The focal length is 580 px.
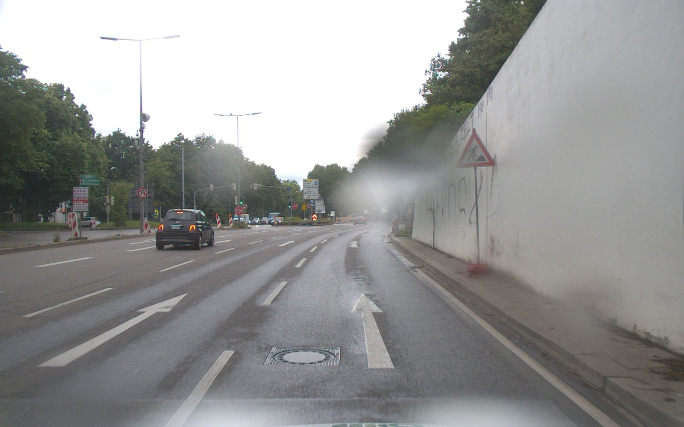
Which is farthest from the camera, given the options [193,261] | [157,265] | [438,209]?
[438,209]

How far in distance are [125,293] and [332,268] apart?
6.24 metres

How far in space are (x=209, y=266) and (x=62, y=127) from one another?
210 feet

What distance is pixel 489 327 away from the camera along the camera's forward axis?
7652mm

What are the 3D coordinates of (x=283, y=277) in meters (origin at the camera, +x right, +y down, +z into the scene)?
(-1.46, 1.46, 12.99)

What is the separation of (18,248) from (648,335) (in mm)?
19298

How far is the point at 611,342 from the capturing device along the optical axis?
6007 millimetres

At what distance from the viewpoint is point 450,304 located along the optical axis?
9.44 metres

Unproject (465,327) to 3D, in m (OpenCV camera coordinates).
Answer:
(1.54, 1.47, 7.55)

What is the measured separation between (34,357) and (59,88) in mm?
77397

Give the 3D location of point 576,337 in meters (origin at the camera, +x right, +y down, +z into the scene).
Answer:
(2.52, 1.34, 6.34)

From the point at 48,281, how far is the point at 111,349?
658 cm

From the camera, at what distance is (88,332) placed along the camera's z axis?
283 inches

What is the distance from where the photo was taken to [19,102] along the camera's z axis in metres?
40.4

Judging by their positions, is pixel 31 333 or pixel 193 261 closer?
pixel 31 333

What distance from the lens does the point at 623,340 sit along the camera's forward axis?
610 centimetres

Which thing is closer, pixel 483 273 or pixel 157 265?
pixel 483 273

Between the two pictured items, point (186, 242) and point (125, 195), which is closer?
point (186, 242)

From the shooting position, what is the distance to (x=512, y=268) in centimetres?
1105

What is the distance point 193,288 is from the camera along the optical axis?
11.1 metres

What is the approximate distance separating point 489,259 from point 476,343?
20.5 feet

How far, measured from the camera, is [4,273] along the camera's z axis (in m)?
13.3

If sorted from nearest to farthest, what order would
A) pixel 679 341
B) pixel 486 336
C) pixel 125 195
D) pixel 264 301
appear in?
1. pixel 679 341
2. pixel 486 336
3. pixel 264 301
4. pixel 125 195
